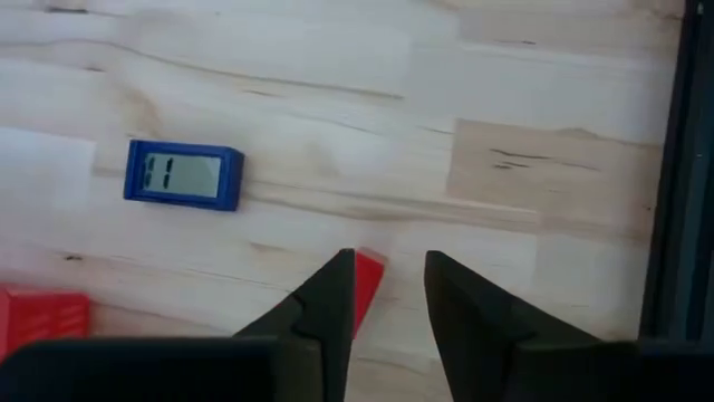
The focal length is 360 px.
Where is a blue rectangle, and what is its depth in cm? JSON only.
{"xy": [184, 176], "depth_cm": 20.5}
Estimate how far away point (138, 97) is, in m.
0.224
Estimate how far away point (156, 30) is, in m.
0.225
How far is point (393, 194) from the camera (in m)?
0.203
